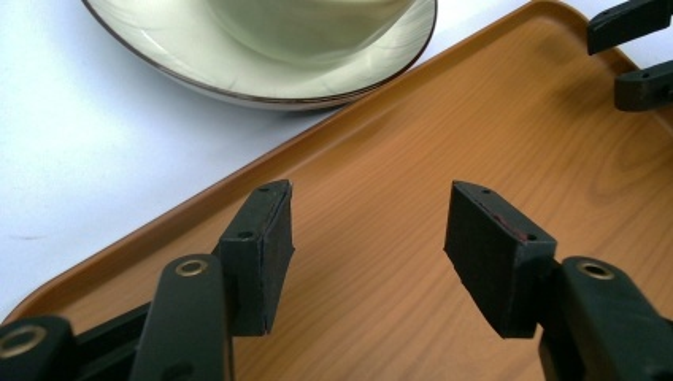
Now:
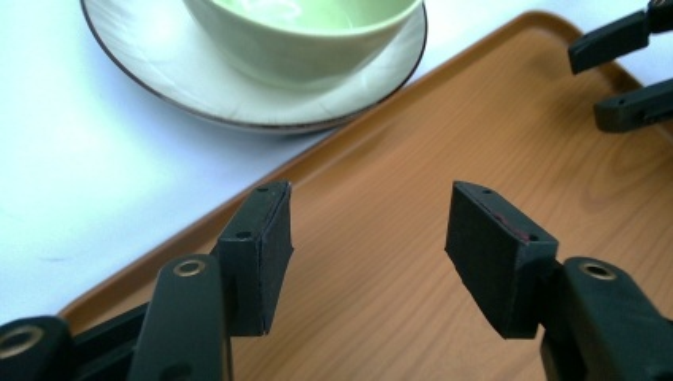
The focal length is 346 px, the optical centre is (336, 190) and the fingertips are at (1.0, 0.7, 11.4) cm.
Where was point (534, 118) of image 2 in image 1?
[542, 107]
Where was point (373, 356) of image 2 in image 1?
[374, 349]
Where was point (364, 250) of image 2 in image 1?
[366, 238]
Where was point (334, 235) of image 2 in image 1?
[334, 221]
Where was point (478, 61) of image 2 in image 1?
[487, 48]
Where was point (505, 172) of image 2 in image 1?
[511, 163]
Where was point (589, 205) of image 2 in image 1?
[595, 199]
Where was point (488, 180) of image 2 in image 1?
[493, 170]
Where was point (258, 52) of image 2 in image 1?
[260, 18]
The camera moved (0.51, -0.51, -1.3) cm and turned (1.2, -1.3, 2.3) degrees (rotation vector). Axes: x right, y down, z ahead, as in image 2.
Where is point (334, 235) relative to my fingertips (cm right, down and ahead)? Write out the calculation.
Match in image 1: (334, 221)
Lens distortion: small
Without the rotation = (334, 221) rotated by (-1.2, 1.3, -2.3) degrees = (343, 228)
Parallax in x = 343 - 334 = 9 px, too small to triangulate
Estimated depth ~ 20.7 cm
Right of the camera = (x - centre x) * depth / focal length = (334 - 336) * 20.7 / 346 = -0.1 cm
Down from the camera = (y - centre y) * depth / focal length = (235 - 190) * 20.7 / 346 = 2.7 cm
Offset = (right, down, depth) - fingertips = (-0.1, 2.7, 20.7) - (1.0, 0.7, 11.4) = (-1.1, 2.0, 9.3) cm
Would the fingertips close on that exact spot? no
